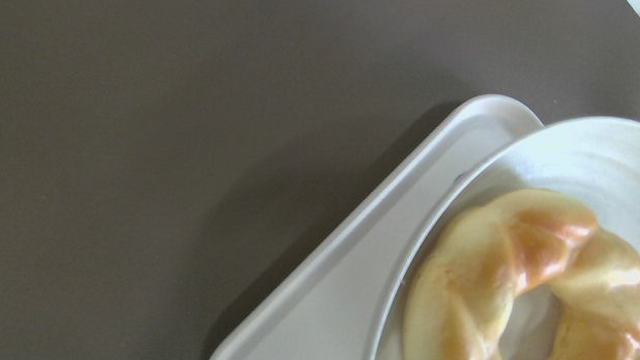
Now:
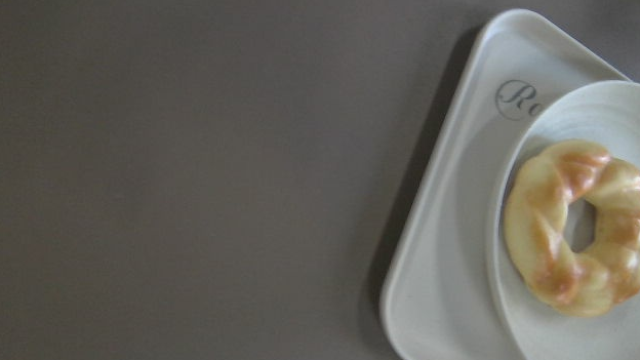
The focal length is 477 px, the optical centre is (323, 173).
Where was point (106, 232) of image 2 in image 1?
out of view
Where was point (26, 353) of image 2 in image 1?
out of view
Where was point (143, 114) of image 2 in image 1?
[58, 58]
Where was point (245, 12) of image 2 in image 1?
[217, 1]
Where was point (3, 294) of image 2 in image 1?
out of view
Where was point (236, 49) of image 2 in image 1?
[191, 32]
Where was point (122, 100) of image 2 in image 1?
[43, 35]
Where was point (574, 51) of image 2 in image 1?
hidden
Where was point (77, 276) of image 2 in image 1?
out of view
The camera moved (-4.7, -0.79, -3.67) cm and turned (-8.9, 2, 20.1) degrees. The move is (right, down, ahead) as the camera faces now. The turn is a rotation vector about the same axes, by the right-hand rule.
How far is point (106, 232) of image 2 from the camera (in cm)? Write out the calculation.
Same point in image 1: out of view, so can't triangulate
Depth ≈ 21.8 cm
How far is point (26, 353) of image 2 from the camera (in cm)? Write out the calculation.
Same point in image 1: out of view, so can't triangulate
Depth ≈ 20.7 cm
